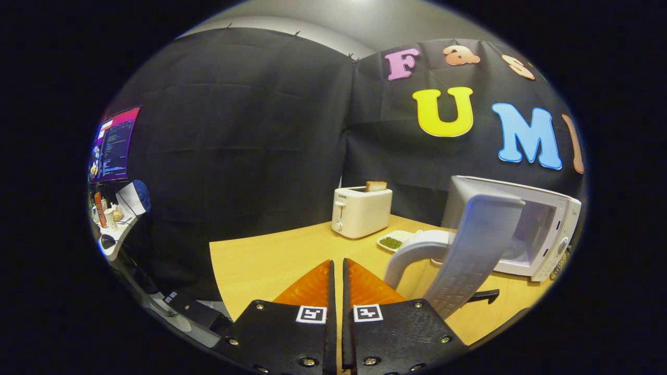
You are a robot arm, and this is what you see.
How far does the toaster at x=361, y=211 lie from the point of view of this shot? -> 50.6 cm
Has the worktop at x=271, y=260 got more than 20 cm of space between it and the camera? -> yes
Between the toaster at x=361, y=211 and the worktop at x=271, y=260, how far is it? -> 29.8 cm
How far is the point at x=260, y=164 from where the picture was taken? -> 71.4 cm
In three-dimensional space, how far apart are the point at x=380, y=298 and the point at x=305, y=69? -> 112.4 cm
Estimate, in the real 3D scene, the distance from the point at x=260, y=164 to the point at x=235, y=175. -> 13.0 cm
Verify: the point at x=380, y=298 has smaller depth from the camera than the point at x=235, y=175. -> yes
Check if the point at x=305, y=69 is closer to camera than the point at x=378, y=243. -> no
